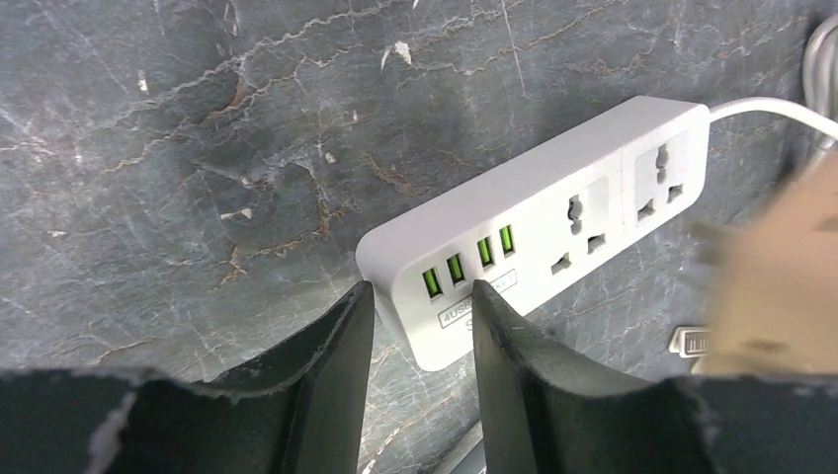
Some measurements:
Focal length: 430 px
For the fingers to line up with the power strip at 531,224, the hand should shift 4 cm to the right.
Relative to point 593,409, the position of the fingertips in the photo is higher.
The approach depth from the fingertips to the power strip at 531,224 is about 2 cm.
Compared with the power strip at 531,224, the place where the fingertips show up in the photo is lower.
